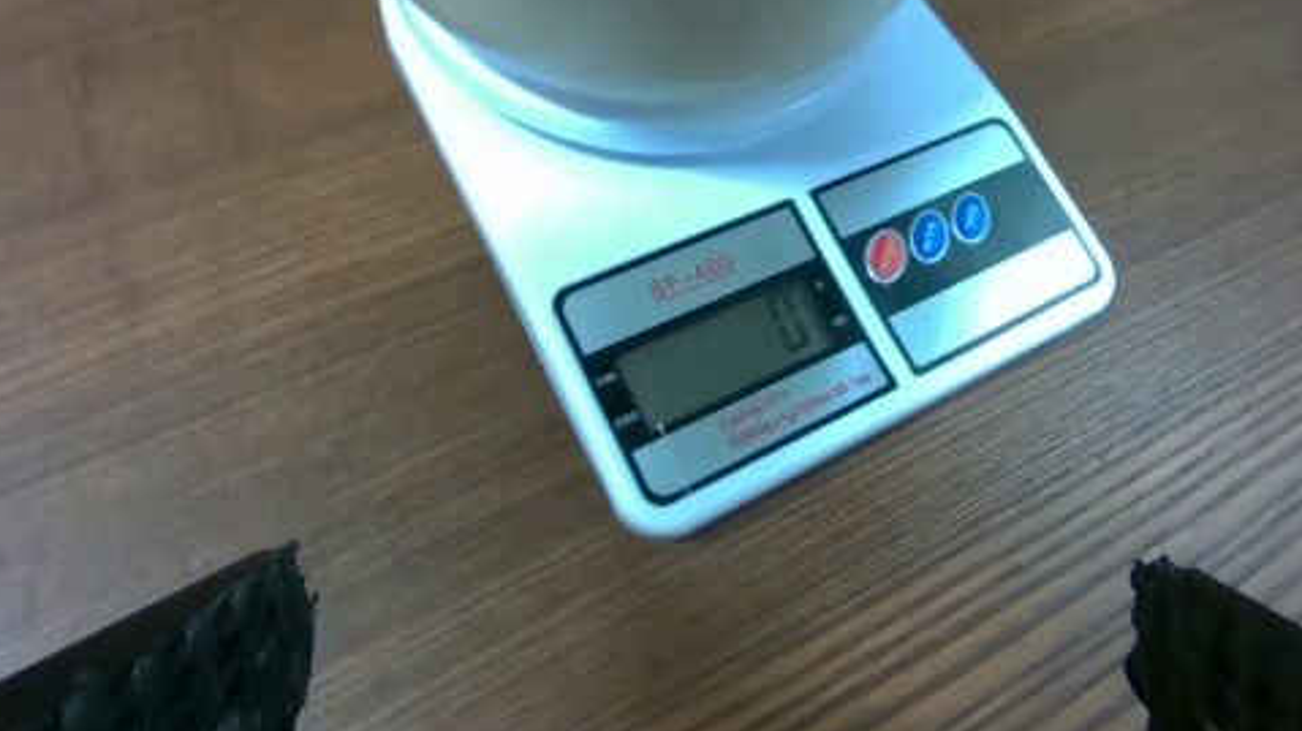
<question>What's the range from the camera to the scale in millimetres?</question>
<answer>~221mm</answer>
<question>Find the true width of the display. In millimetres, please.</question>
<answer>~19mm</answer>
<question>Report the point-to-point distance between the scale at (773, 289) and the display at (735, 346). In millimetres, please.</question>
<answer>~18mm</answer>
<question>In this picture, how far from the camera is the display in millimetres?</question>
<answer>~213mm</answer>
